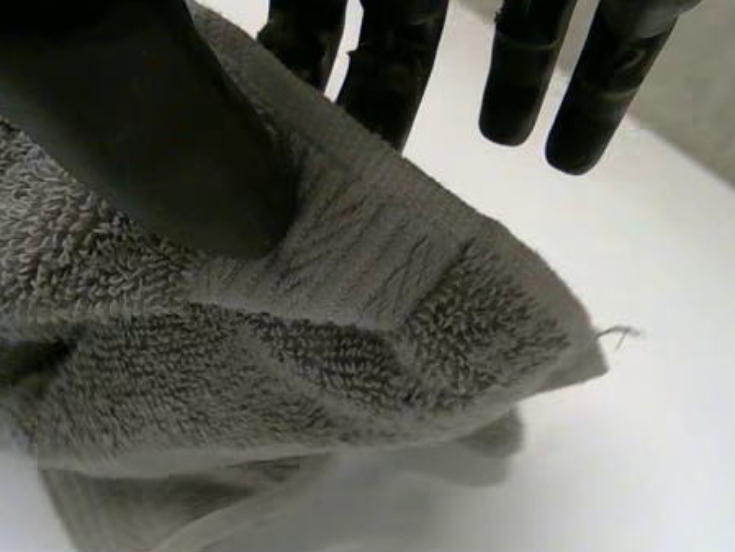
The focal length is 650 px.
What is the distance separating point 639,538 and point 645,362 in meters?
0.132

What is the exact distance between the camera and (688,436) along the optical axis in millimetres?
416

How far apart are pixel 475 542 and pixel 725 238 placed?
401 millimetres

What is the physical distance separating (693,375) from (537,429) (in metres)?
0.136

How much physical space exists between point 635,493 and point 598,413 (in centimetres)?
5.3

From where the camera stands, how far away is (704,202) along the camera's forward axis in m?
0.629

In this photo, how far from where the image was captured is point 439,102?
64.6cm

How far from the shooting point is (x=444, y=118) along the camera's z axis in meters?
0.625

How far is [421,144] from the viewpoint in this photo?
0.588 metres

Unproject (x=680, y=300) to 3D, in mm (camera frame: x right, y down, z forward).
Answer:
(240, 19, 512)

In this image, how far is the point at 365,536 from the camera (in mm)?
326

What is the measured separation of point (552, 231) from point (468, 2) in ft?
1.614

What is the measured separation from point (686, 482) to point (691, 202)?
319mm

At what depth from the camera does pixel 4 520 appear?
11.05 inches

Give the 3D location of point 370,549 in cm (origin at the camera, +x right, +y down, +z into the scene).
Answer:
(0.2, 13.9, 32.1)

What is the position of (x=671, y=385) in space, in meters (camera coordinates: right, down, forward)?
(0.204, 0.074, 0.444)

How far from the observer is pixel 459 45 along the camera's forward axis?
770 mm

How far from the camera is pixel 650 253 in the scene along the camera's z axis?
549 millimetres
